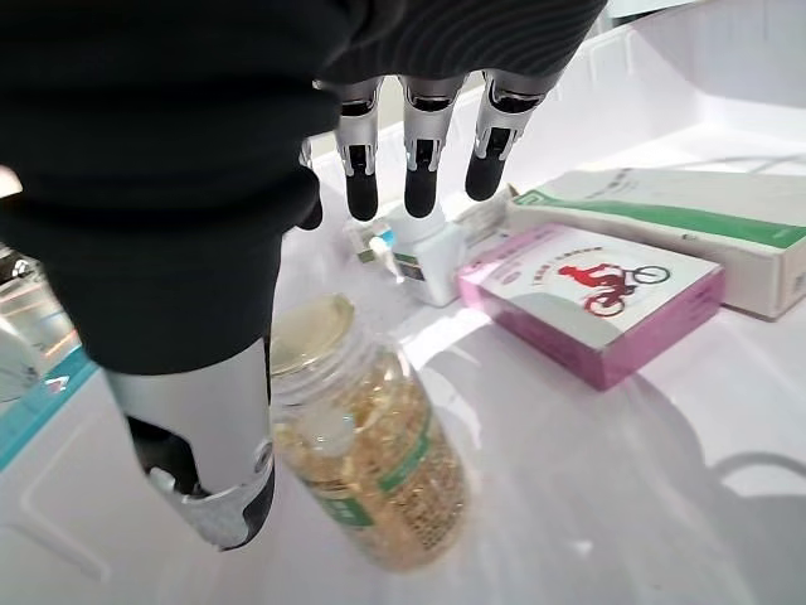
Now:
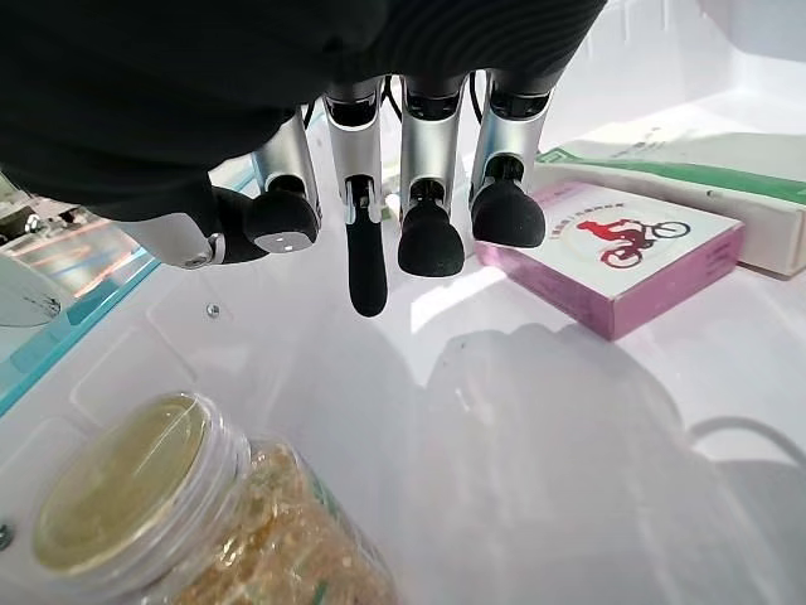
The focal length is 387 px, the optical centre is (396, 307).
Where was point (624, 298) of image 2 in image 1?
[611, 348]
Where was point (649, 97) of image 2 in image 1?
[618, 138]
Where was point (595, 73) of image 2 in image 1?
[565, 117]
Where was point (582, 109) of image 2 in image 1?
[555, 150]
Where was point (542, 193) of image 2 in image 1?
[521, 236]
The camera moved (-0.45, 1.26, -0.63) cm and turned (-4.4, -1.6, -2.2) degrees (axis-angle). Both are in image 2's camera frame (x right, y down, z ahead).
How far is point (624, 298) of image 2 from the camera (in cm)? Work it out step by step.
Same point in image 1: (611, 348)
Lens distortion: small
Without the rotation = (611, 348) rotated by (4.4, 1.6, 2.2) degrees = (623, 327)
Disparity in y = 327 - 298 = 29 px
Pixels from centre = 327 - 307 = 20 px
Depth = (focal length * move down - pixels from centre * move ahead) / disparity = (387 * 1.26 - 20 * (-0.63)) / 29 = (487.62 - (-12.6)) / 29 = 500.22 / 29 = 17.2 cm
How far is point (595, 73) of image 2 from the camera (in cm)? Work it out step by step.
Same point in image 1: (565, 117)
Lens distortion: small
Without the rotation = (565, 117) rotated by (4.4, 1.6, 2.2) degrees = (594, 83)
Disparity in y = 83 - 73 = 10 px
Pixels from centre = 83 - 307 = -224 px
Depth = (focal length * move down - pixels from centre * move ahead) / disparity = (387 * 1.26 - (-224) * (-0.63)) / 10 = (487.62 - 141.12) / 10 = 346.5 / 10 = 34.6 cm
